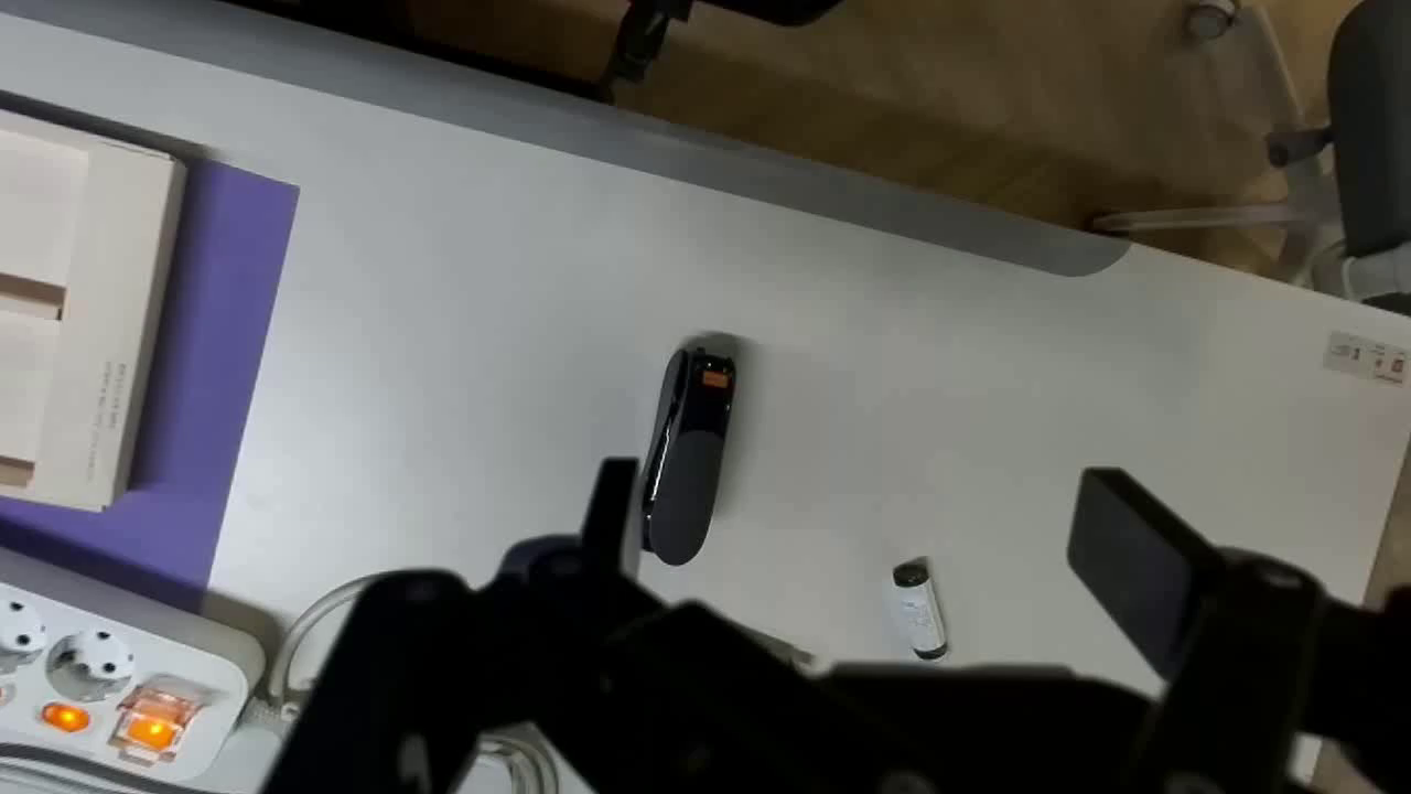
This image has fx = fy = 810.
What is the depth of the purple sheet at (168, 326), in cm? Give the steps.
True span ≈ 23.6 cm
Endpoints: (95, 578), (217, 164)
Span in the image = √((217 - 95)² + (578 - 164)²) = 432 px
Distance from the camera = focal length · true span / span in the image = 810 · 23.6 / 432 = 44.2 cm
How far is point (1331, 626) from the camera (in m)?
0.112
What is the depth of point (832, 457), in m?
0.545
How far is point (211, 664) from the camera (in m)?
0.426
